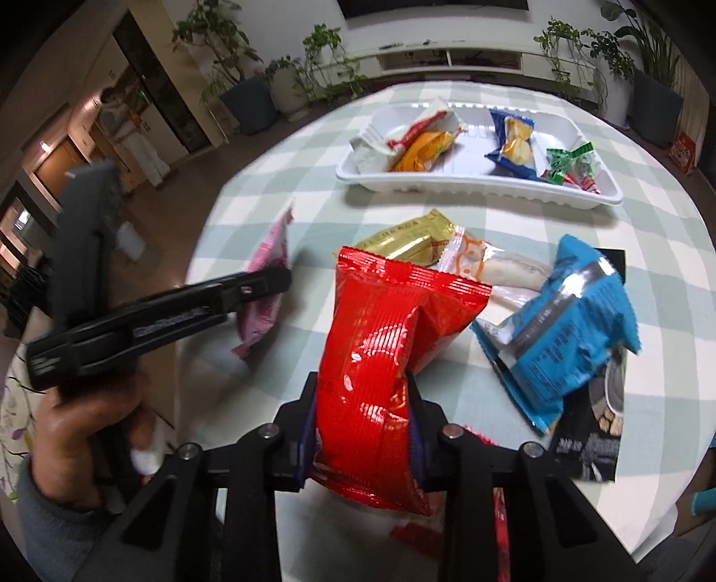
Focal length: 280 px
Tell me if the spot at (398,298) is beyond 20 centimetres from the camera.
No
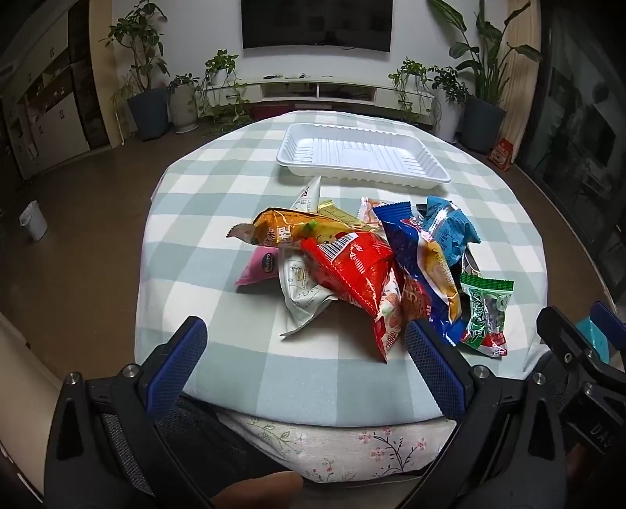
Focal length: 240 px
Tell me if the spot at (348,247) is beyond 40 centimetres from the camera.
No
